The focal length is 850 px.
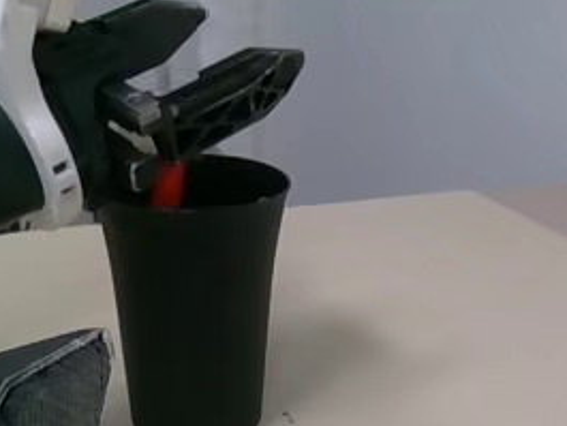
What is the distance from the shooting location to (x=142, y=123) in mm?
278

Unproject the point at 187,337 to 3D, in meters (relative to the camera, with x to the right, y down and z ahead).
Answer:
(-0.038, 0.050, 0.334)

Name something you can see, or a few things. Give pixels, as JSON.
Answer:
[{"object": "red marker", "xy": [167, 185]}]

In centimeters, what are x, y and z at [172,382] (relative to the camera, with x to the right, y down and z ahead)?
(-4.5, 6.9, 34.2)

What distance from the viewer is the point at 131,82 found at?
11.73 inches

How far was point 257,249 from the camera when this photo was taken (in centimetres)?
33.1

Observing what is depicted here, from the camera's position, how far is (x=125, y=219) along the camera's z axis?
0.990ft

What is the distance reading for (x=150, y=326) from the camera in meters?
0.331

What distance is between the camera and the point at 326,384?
16.20 inches

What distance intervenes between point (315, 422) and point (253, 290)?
0.077 meters

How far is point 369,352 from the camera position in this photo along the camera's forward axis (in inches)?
17.48

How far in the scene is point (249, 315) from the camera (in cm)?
34.8
